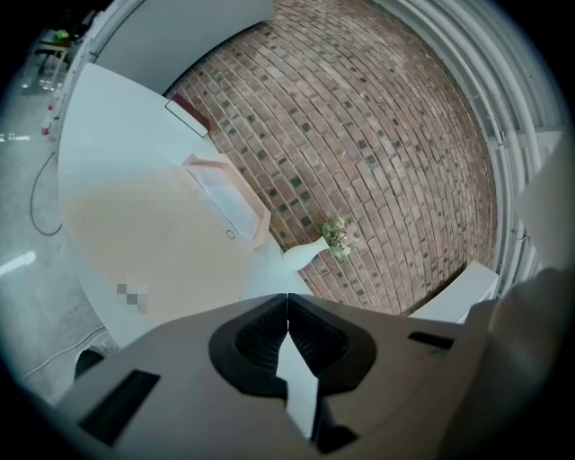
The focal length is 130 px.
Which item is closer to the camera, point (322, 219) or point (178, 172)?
point (178, 172)

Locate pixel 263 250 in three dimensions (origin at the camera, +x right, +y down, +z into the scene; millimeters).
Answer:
(-96, 89, 545)

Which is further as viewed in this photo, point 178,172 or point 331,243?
point 331,243

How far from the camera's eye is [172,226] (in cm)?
23.3

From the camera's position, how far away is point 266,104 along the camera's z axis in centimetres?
57.2

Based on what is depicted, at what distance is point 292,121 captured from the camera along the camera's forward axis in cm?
58.8

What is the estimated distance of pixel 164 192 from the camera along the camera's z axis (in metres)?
0.247

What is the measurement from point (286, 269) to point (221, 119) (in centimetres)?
89.9

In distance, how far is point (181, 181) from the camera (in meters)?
0.311

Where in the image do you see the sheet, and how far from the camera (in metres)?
[221,190], 0.471 metres

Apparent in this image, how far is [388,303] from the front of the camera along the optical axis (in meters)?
0.799

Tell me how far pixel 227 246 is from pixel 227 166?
359 millimetres

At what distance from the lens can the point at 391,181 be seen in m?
0.610

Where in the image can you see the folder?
(136,238)

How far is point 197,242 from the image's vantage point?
0.901 feet

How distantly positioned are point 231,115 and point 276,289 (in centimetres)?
90.6

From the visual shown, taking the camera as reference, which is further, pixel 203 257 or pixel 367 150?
pixel 367 150

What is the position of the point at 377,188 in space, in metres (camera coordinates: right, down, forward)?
(0.481, -0.213, 0.629)

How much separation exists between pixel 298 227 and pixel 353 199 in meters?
0.326
